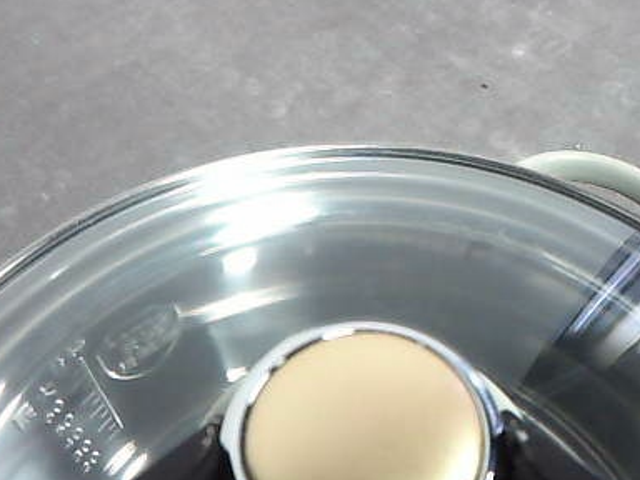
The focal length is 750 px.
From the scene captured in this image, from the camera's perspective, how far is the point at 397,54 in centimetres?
48.3

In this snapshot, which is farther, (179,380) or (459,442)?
(179,380)

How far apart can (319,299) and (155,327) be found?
0.044m

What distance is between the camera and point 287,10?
51.6 cm

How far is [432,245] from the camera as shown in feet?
0.666

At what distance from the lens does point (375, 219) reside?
0.674 ft

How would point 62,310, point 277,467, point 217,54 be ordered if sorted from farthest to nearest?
point 217,54
point 62,310
point 277,467

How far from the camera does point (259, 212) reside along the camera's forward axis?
206mm

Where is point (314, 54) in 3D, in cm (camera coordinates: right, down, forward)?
(-0.3, -11.7, 48.7)

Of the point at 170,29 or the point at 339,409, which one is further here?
the point at 170,29

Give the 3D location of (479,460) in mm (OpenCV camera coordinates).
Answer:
(23, 32, 105)

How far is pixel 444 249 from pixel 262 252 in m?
0.049

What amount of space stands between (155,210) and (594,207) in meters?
0.114

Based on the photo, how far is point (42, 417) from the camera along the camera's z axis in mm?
187

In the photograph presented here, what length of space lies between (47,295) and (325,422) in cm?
10.8

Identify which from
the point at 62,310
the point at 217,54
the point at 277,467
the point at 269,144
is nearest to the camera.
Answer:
the point at 277,467

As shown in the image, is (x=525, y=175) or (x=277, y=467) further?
(x=525, y=175)

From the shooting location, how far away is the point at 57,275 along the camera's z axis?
194 mm

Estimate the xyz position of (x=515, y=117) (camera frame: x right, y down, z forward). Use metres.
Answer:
(0.114, -0.072, 0.442)

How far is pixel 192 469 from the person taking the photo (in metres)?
0.107

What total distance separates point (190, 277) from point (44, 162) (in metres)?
0.271

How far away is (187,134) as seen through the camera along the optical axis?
449 mm

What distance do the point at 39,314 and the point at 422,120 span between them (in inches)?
11.75
